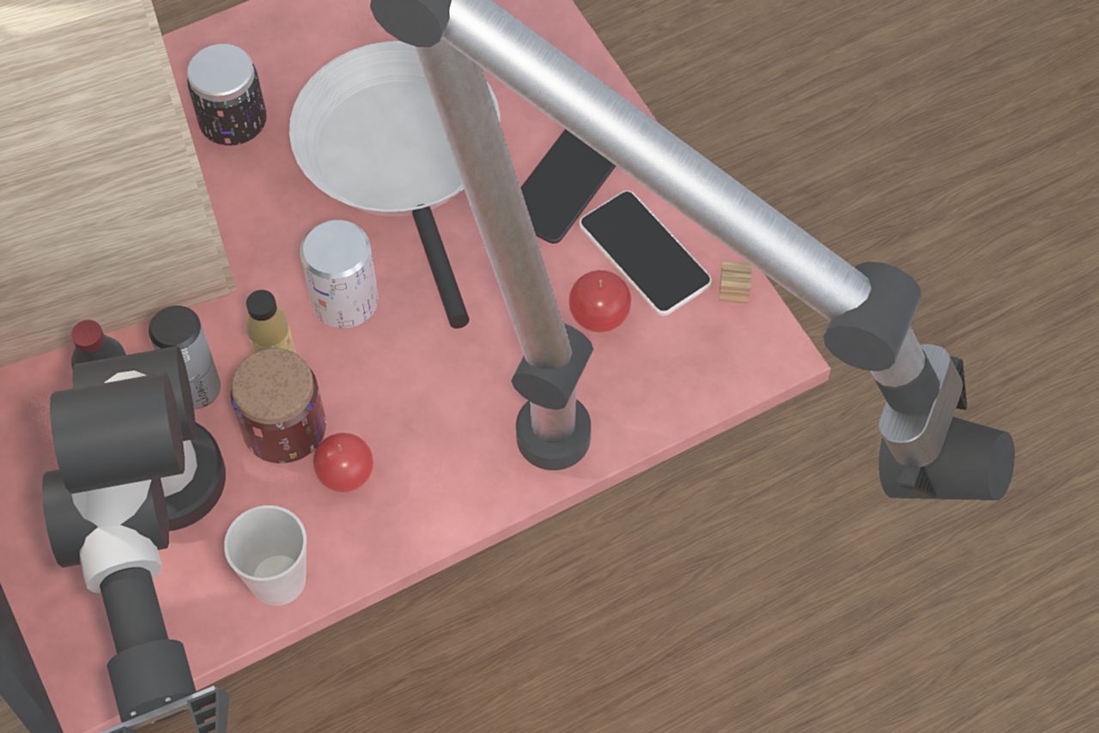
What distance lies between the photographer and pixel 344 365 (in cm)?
202.3

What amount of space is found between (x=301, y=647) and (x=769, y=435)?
0.820m

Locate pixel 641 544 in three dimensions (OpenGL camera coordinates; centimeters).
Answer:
(14.5, -28.0, -293.9)

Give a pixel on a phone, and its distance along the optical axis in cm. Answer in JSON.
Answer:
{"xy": [645, 252], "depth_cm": 208.0}

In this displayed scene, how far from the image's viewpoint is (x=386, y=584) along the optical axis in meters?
1.898

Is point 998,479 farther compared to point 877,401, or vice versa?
point 877,401

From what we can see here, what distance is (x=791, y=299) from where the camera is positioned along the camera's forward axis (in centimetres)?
315.6

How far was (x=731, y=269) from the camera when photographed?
2.041 metres

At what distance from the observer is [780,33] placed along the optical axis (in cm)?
343.7

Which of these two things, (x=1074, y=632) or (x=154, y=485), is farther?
(x=1074, y=632)

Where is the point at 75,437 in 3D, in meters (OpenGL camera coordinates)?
(-0.408, -0.061, -1.609)

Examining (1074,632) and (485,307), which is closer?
(485,307)

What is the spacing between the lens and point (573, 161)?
7.027 ft

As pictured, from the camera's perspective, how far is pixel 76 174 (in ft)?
5.912

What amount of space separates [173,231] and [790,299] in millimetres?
1461

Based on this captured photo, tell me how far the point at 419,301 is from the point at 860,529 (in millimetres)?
1139

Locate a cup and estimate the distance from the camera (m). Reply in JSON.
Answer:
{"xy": [269, 553], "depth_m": 1.902}

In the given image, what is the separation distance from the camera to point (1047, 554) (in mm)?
2924

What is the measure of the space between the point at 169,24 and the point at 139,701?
2057 millimetres
